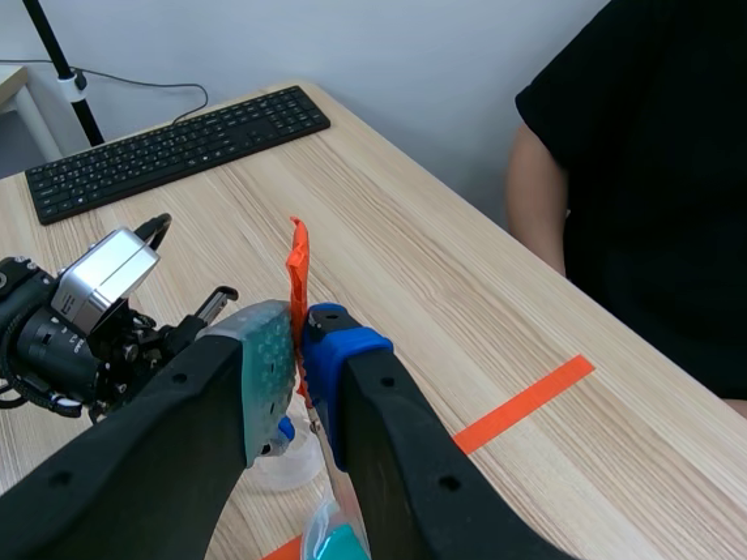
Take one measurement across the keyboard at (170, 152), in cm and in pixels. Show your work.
Physical size: about 41.6 cm
Edges: (33, 199), (315, 104)
Size in pixels = sqrt((315 - 33)^2 + (199 - 104)^2) = 298 px
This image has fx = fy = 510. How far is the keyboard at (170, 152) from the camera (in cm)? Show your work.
Depth = focal length * physical size / size in pixels = 510 * 41.6 / 298 = 71.2 cm
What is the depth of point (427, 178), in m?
0.677
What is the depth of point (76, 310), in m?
0.241
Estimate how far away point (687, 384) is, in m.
0.467
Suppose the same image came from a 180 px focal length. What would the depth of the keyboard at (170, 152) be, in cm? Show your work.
Depth = focal length * physical size / size in pixels = 180 * 41.6 / 298 = 25.1 cm
